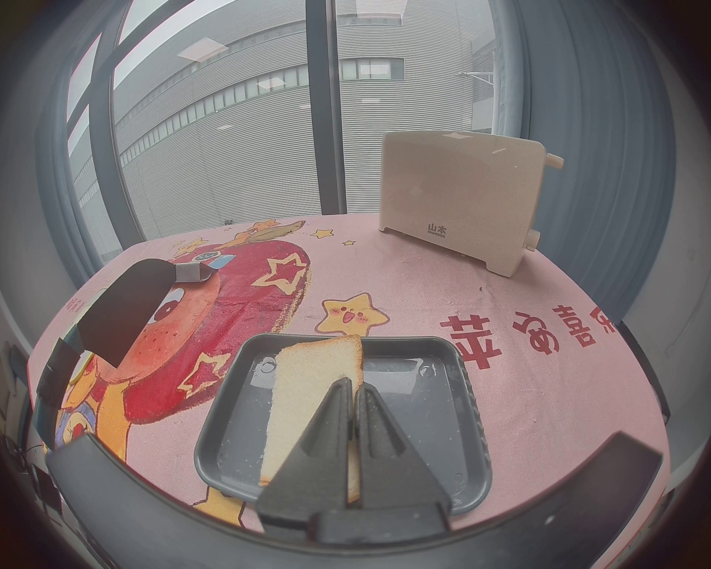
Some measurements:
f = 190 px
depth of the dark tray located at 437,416 0.099 m
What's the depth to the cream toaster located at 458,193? 0.207 m
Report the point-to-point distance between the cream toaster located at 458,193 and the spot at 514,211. 0.070 m
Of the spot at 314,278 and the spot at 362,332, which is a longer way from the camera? The spot at 314,278
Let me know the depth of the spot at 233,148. 0.654 m
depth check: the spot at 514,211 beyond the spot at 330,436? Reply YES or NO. YES
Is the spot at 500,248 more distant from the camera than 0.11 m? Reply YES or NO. YES
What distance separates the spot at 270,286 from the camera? 0.214 m
